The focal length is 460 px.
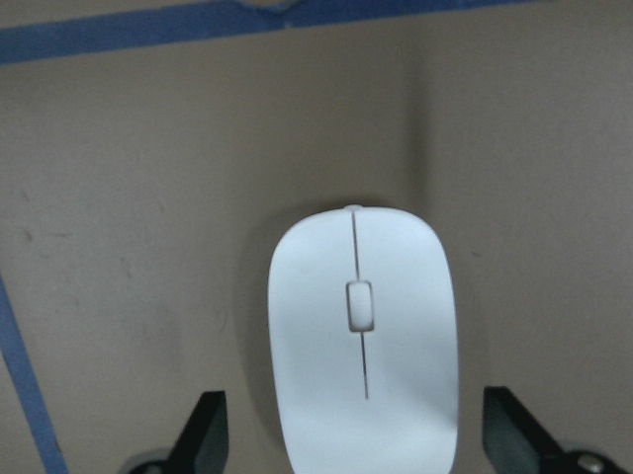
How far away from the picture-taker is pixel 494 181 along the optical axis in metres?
0.145

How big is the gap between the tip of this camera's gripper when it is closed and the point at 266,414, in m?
0.038

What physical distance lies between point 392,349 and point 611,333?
8.1cm

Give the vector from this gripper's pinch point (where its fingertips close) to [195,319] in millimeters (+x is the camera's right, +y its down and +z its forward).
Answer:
(-56, -28, 6)

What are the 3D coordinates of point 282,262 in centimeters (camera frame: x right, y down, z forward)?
(-1.1, 0.8, 14.2)

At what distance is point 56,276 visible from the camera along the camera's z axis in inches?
6.42

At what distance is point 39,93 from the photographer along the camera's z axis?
0.143 m

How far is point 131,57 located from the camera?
0.453 feet

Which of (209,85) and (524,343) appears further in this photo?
(524,343)

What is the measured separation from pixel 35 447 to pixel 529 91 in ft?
0.752

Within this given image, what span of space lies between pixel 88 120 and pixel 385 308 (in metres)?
0.110

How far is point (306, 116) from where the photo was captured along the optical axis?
0.141 m

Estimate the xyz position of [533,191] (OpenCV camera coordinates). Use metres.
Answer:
(0.068, -0.015, 0.145)

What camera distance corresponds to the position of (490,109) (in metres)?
0.138

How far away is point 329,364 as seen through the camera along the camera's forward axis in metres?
0.146

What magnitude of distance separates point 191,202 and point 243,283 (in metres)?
0.033

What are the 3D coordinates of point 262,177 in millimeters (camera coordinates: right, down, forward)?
(-18, -19, 148)

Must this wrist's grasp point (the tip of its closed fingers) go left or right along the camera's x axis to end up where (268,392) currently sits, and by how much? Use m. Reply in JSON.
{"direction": "left", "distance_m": 0.031}

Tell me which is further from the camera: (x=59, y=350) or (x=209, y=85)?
(x=59, y=350)

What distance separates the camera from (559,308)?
0.518 ft

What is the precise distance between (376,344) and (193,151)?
8.4cm

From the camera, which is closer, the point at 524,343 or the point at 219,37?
the point at 219,37

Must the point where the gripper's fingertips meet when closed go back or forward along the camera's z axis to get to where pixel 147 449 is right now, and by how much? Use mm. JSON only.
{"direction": "forward", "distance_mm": 27}

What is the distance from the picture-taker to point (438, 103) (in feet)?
0.453
